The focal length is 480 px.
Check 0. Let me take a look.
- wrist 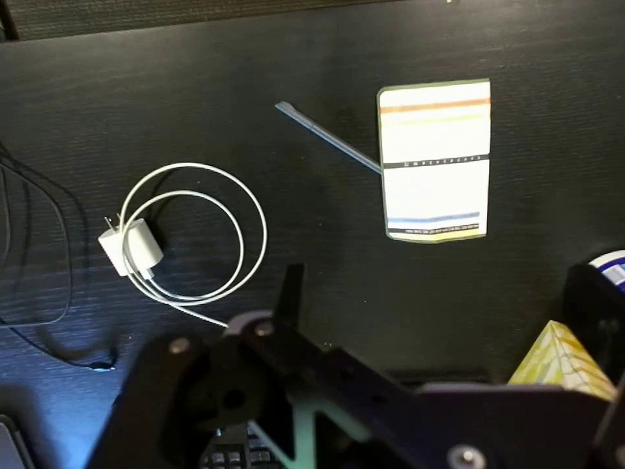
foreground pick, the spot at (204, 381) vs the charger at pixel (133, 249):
The spot at (204, 381).
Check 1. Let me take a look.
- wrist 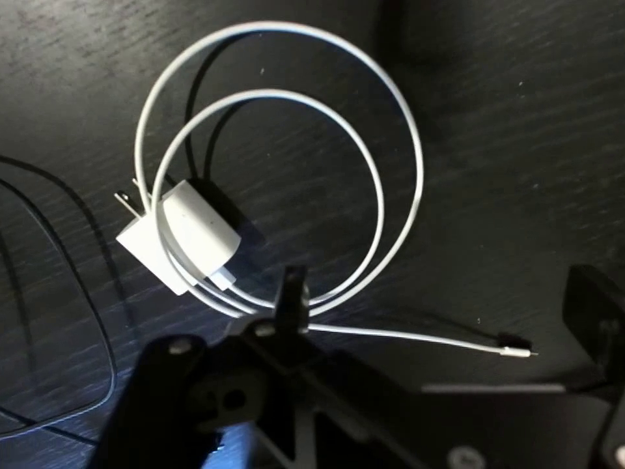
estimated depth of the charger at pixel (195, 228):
239 millimetres.
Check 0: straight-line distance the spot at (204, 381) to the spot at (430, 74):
379 millimetres.
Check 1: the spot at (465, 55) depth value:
221 millimetres.
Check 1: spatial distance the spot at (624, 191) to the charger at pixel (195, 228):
226 millimetres.
